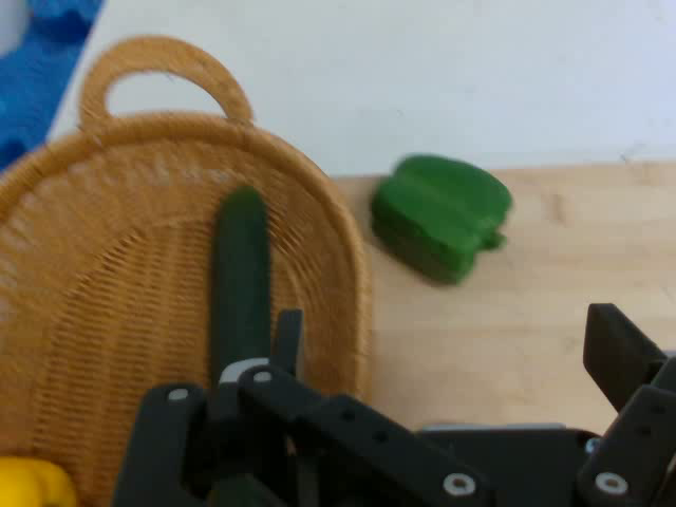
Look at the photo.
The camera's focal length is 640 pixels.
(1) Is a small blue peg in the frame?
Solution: No.
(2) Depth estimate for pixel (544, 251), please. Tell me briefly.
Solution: Depth: 43.9 cm.
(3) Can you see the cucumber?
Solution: Yes.
